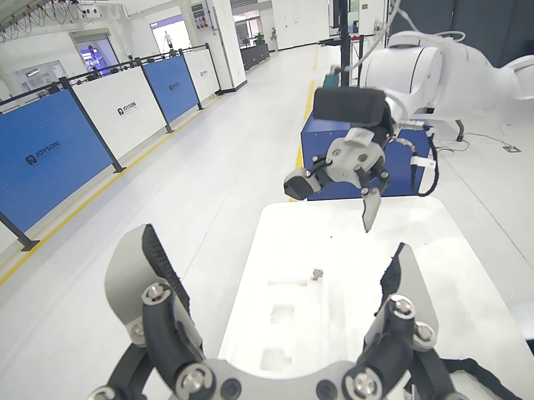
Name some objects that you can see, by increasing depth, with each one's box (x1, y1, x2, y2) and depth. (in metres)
- blue box: [301, 114, 429, 200], 0.750 m
- white barrier panel: [74, 67, 166, 159], 3.022 m
- blue barrier panel: [144, 56, 199, 122], 3.905 m
- white barrier panel: [185, 49, 219, 102], 4.654 m
- wall-mounted display screen: [76, 38, 118, 75], 4.933 m
- wall-mounted display screen: [150, 15, 191, 53], 5.313 m

